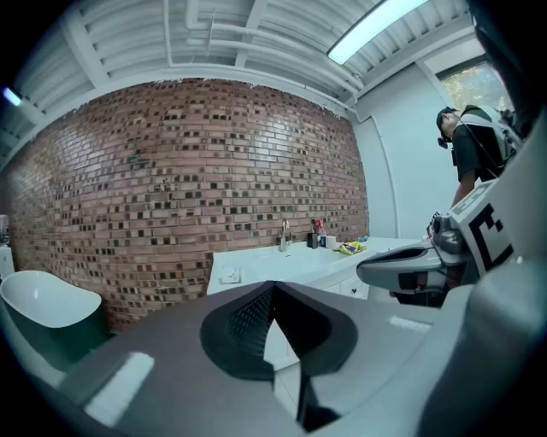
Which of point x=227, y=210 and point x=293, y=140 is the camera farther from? point x=293, y=140
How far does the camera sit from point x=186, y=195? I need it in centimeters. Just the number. 77.5
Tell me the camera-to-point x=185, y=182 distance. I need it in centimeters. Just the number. 77.5
